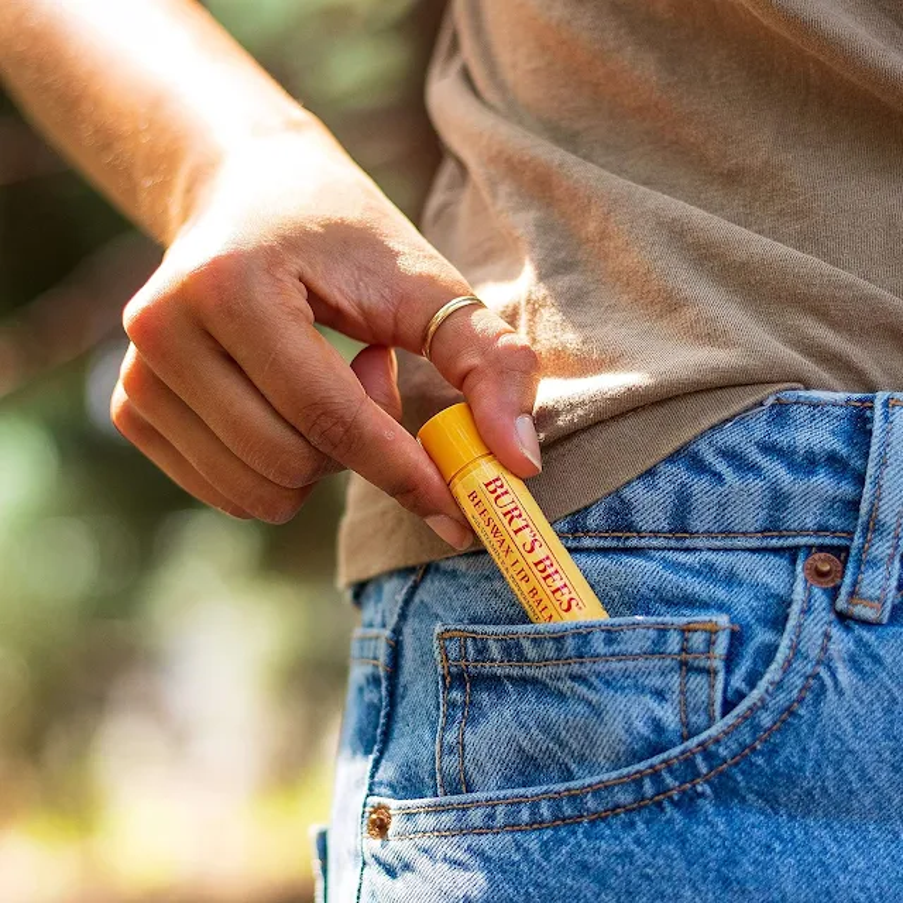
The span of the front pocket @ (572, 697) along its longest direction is 3 inches.
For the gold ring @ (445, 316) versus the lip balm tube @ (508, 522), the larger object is the lip balm tube.
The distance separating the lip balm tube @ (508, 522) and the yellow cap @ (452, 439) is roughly 1 inch.
